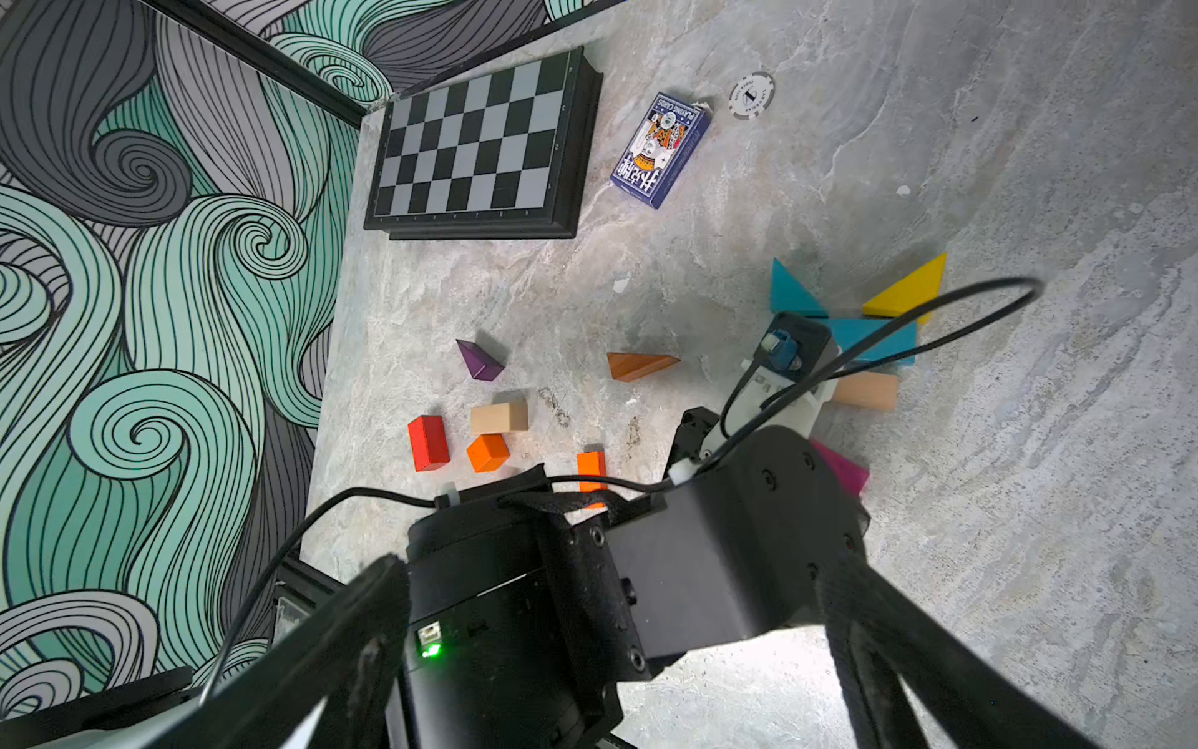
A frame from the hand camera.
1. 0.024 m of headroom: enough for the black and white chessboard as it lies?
No
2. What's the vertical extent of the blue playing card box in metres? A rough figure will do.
0.02 m
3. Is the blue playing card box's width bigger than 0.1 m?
No
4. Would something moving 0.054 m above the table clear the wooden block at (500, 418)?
Yes
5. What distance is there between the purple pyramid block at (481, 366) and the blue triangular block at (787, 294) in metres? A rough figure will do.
0.32 m
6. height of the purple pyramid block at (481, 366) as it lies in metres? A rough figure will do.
0.03 m
